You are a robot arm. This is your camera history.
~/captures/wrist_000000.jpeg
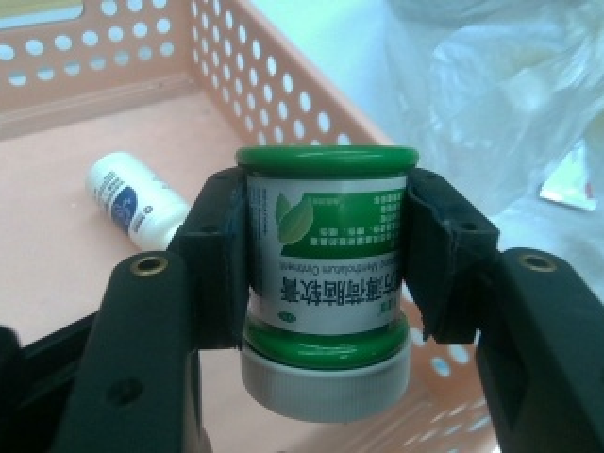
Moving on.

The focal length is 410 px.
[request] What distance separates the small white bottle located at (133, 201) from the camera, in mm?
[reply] About 187 millimeters.
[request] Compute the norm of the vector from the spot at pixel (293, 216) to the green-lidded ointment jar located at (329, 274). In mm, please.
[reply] The distance is about 15 millimeters.
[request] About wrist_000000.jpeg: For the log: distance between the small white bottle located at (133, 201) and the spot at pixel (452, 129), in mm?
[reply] My estimate is 223 millimeters.
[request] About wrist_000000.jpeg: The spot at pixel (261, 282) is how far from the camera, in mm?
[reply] Maybe 97 millimeters.
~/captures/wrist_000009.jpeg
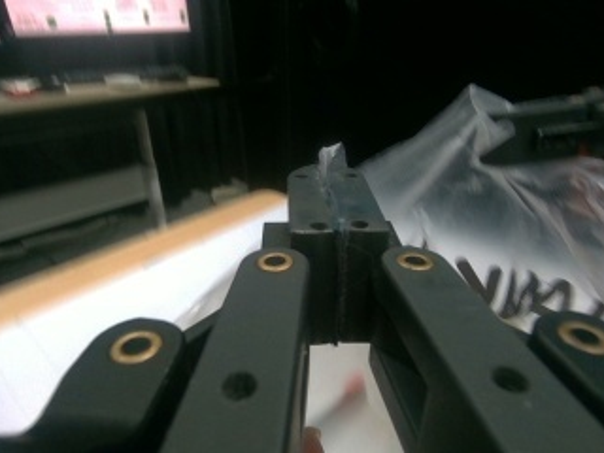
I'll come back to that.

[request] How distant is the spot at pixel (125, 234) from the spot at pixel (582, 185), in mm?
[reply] I'd say 1973 millimeters.
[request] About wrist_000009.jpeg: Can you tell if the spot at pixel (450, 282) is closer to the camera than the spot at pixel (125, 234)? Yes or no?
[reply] Yes.
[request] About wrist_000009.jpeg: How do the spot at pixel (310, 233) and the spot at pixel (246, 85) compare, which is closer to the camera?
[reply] Should be the spot at pixel (310, 233).
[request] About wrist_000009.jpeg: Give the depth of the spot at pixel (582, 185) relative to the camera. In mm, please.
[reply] 182 millimeters.
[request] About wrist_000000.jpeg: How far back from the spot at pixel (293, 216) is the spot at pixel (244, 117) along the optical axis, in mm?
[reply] The gap is 154 millimeters.
